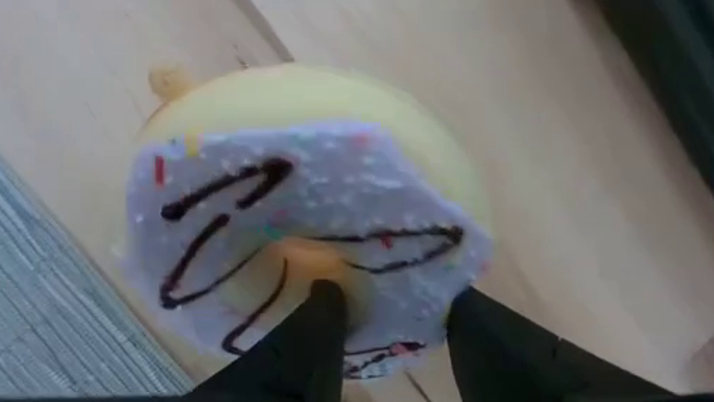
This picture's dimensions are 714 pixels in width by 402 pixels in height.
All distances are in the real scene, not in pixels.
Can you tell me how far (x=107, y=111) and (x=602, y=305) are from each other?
16.6 centimetres

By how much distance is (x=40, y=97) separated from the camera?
122 mm

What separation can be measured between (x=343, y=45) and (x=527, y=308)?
10.1 centimetres

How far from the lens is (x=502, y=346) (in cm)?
7.3

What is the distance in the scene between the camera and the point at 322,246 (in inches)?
3.80

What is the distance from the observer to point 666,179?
158 mm

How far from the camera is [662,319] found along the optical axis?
158 millimetres

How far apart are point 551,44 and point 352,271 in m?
0.10

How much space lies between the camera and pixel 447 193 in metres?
0.09

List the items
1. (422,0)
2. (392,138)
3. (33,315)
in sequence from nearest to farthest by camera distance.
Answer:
(392,138)
(33,315)
(422,0)

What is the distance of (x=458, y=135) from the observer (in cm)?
14.4

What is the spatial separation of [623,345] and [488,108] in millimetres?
94

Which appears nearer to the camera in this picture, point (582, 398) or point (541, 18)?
point (582, 398)

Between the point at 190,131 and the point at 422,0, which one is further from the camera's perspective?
the point at 422,0

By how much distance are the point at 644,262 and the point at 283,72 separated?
0.448 ft

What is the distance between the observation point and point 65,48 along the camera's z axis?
0.12 m

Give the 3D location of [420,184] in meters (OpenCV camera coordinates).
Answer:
(0.012, -0.003, 0.089)

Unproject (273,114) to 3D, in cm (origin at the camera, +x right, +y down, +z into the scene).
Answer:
(-1.6, -1.7, 8.9)

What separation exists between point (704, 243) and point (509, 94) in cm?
9.0

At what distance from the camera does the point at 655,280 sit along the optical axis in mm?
157

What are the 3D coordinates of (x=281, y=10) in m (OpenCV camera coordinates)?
(-0.022, -0.055, 0.134)

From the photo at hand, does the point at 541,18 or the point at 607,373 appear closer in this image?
the point at 607,373

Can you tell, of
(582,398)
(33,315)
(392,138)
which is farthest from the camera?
(33,315)
